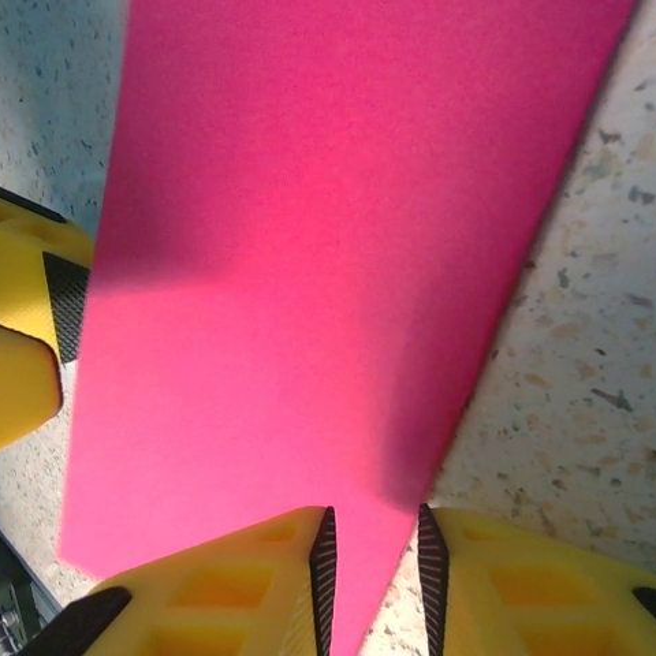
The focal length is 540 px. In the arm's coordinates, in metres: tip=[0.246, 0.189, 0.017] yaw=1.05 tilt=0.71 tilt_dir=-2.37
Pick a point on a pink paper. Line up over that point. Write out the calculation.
Pink paper: at (335, 170)
Going straight down, the gripper lands at: (413, 504)
Gap right in the picture ~ -0.016 m
Gap up in the picture ~ 0.061 m
Picture right, in the arm's axes = (cos(yaw), sin(yaw)) = (cos(1.05), sin(1.05)) = (0.498, 0.867)
Picture up, in the arm's axes = (-sin(yaw), cos(yaw)) = (-0.867, 0.498)
Move = gap right * picture right + gap up * picture up = -0.016 * (0.498, 0.867) + 0.061 * (-0.867, 0.498) = (-0.061, 0.017) m
New position = tip + move = (0.246, 0.189) + (-0.061, 0.017) = (0.185, 0.206) m
Length of the move = sqrt((-0.061)**2 + 0.017**2) = 0.063 m
Lined up to begin with (within 0.02 m)? 0.063 >= 0.02, so no
